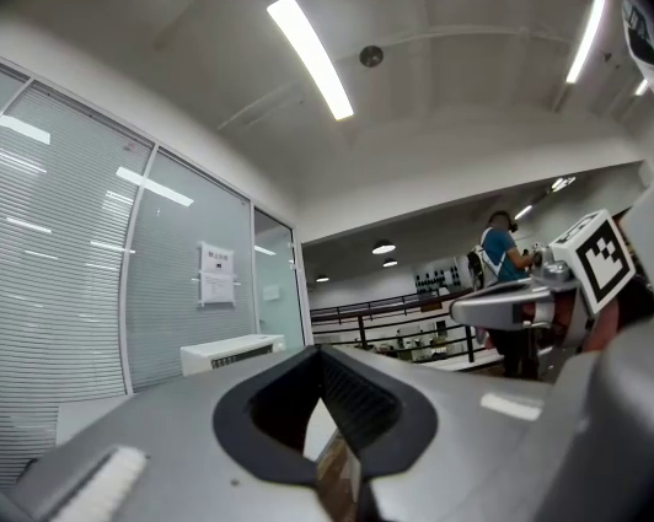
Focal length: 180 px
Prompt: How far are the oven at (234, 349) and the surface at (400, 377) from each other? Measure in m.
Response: 0.71 meters.

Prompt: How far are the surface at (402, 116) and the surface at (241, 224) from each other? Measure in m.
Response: 2.88 meters.

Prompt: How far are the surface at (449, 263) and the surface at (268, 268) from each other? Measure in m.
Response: 6.56 meters.

